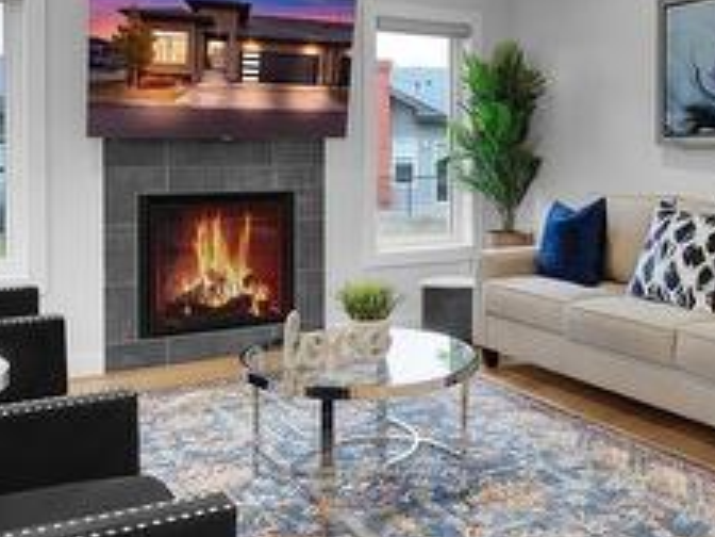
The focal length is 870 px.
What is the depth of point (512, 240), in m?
5.273
